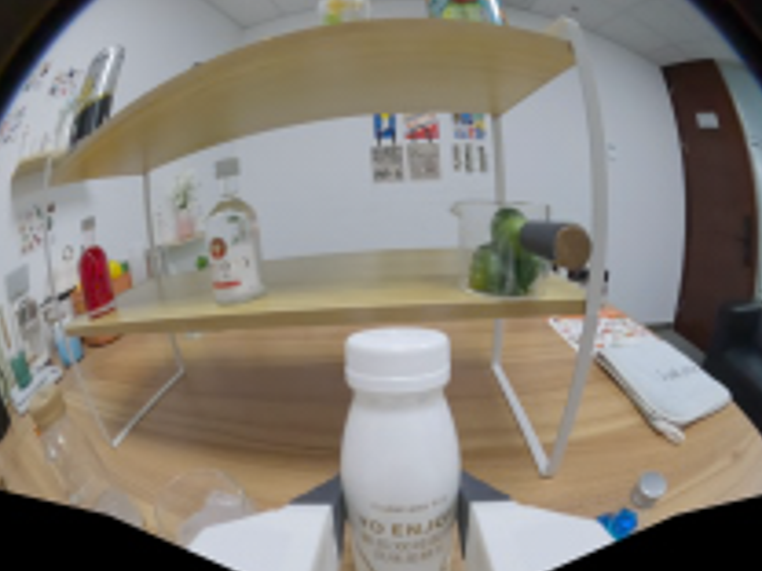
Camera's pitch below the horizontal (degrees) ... 15
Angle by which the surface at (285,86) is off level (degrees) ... 1
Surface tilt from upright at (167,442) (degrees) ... 90
